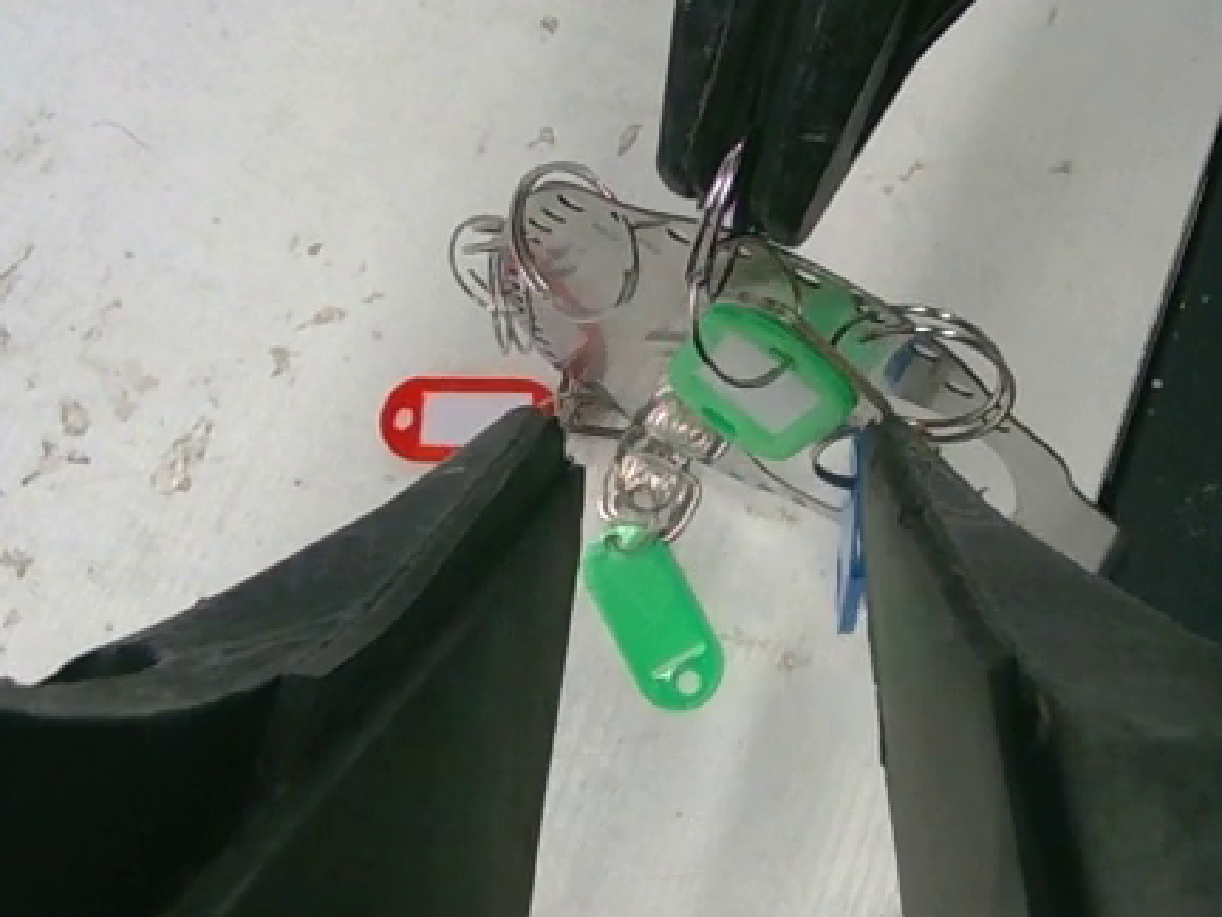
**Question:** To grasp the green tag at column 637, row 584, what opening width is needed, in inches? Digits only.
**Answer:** 0.9

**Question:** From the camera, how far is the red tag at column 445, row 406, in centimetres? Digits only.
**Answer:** 32.7

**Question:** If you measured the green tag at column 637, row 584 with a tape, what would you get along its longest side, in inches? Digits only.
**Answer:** 1.9

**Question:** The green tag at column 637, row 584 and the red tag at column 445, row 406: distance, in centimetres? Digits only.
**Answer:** 7.1

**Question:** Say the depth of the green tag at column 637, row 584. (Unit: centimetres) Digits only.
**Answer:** 30.8

